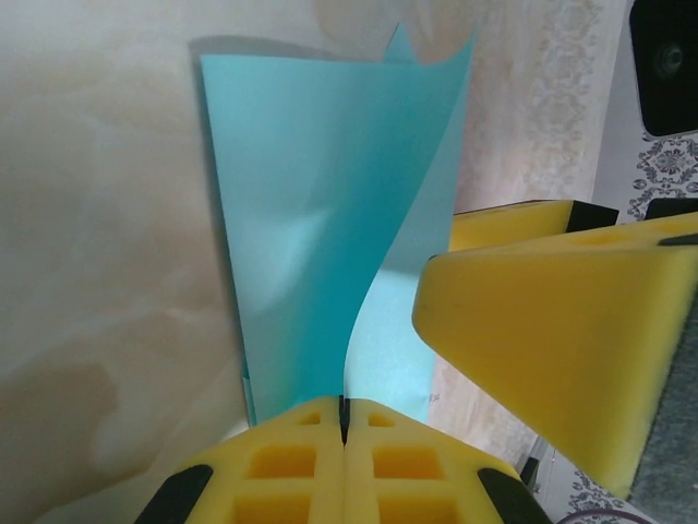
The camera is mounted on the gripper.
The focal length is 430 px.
What is the true 3D distance from the point at (257, 97) to the point at (623, 123), in centimetres? Answer: about 61.9 cm
Compared with the point at (301, 258), is the point at (623, 123) closer to the camera? Answer yes or no. Answer: no
Of the point at (183, 254) and the point at (482, 215), which is a longer way from the camera? Answer: the point at (482, 215)
Give me the depth of the point at (257, 97). Report lengths in centimetres. Answer: about 8.1 cm
